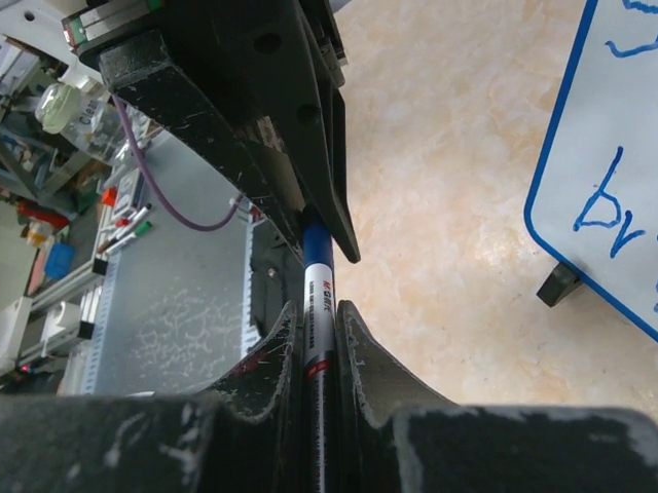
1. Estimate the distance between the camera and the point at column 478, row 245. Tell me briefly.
14.3 inches or so.
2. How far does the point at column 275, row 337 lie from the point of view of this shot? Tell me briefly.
It's 4.1 inches away.
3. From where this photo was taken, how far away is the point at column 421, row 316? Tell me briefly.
Looks like 14.7 inches.
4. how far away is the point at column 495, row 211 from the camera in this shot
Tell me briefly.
It's 14.3 inches away.
